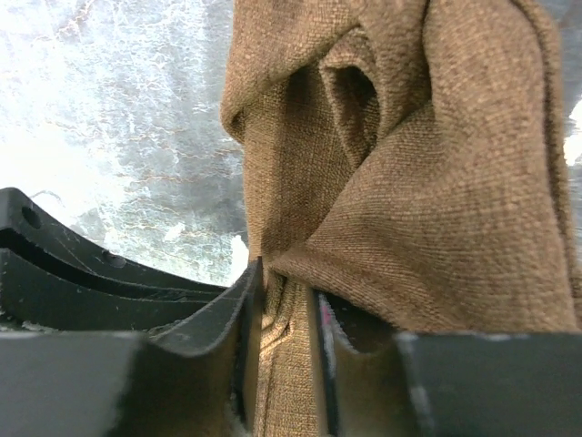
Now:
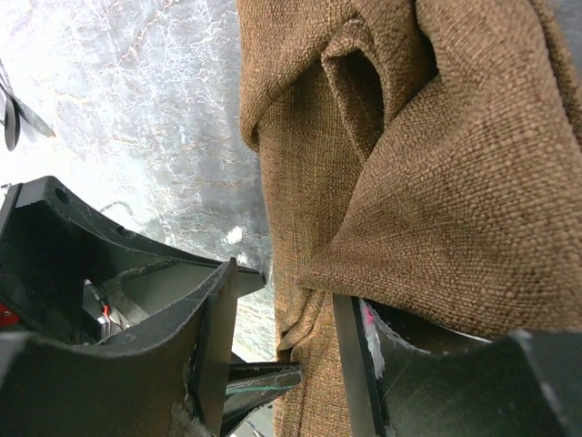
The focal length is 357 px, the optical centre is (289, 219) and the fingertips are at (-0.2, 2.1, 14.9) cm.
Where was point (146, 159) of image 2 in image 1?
[86, 147]
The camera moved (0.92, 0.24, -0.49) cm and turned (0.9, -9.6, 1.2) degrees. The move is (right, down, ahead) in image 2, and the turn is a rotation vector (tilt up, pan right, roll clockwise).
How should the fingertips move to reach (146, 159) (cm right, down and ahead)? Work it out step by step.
Same point in image 1: (86, 147)
Lens distortion: small, but the parallax is too slight for a reliable depth
Depth by eye ≈ 24.1 cm
Right of the camera = (x - centre x) * depth / focal length = (146 - 289) * 24.1 / 357 = -9.7 cm
Down from the camera = (y - centre y) * depth / focal length = (159 - 219) * 24.1 / 357 = -4.1 cm
From the fingertips = (right, down, depth) - fingertips = (-9.7, -4.1, 24.1) - (-0.2, 2.1, 14.9) = (-9.5, -6.2, 9.2) cm
Between the fingers? no
